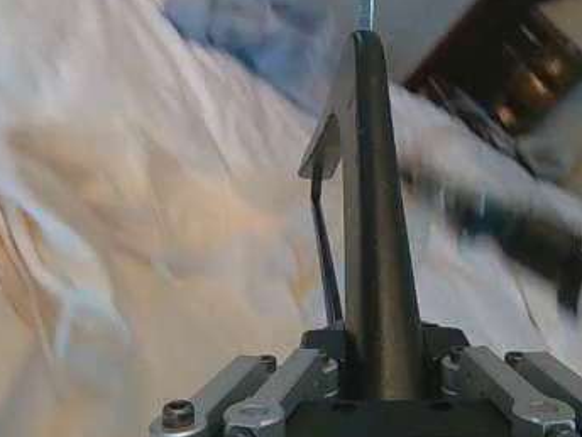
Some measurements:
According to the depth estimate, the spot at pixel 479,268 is 43.6 inches from the camera.
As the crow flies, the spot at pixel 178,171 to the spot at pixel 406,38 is 134.3 inches.
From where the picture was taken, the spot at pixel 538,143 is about 99.0 inches away.
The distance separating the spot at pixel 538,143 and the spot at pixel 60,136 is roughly 88.8 inches.
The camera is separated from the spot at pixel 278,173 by 34.0 inches.
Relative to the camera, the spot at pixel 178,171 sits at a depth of 27.1 inches.
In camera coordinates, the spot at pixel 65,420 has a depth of 16.4 inches.
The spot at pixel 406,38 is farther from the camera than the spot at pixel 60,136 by 128.0 inches.
